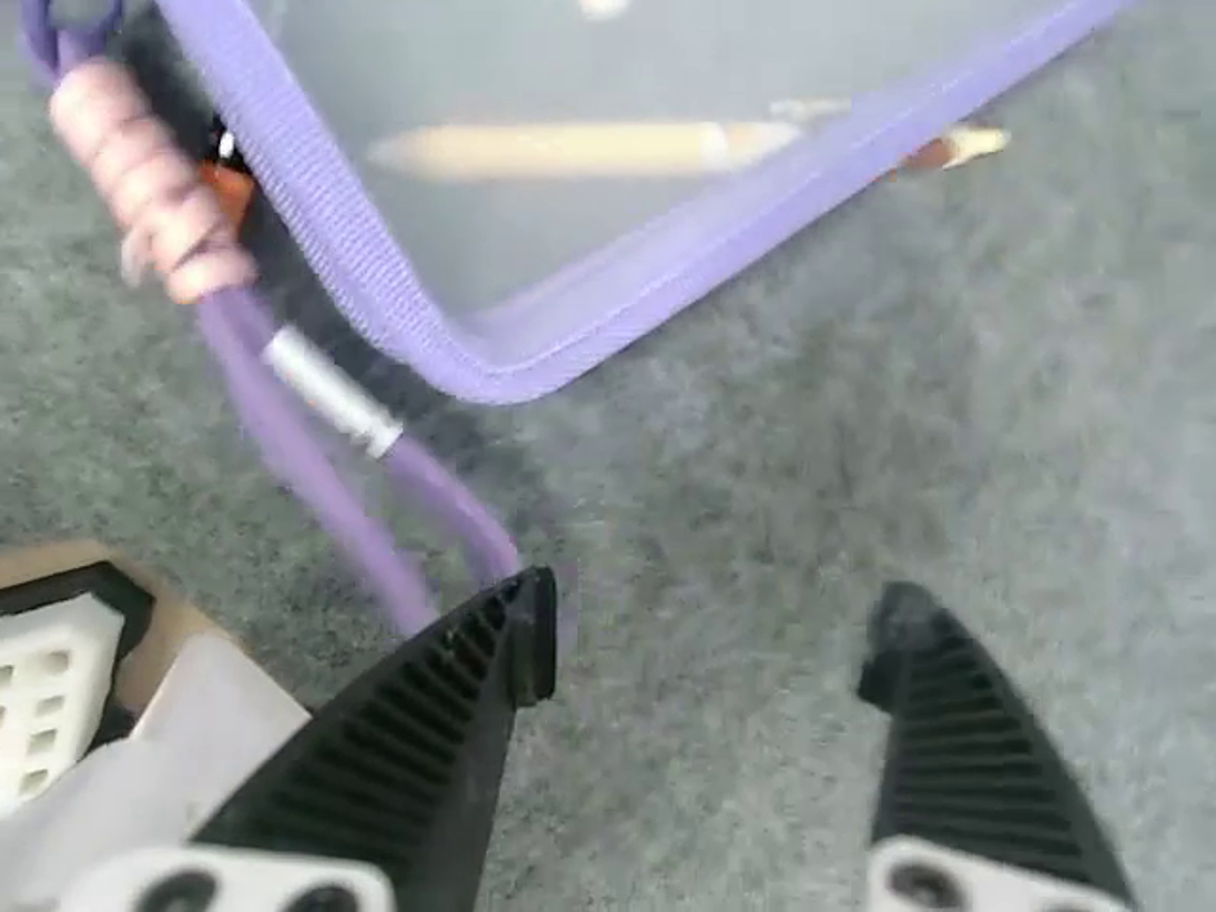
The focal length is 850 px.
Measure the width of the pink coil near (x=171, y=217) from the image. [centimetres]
1.6 cm
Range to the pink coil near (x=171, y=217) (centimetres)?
15.5 cm
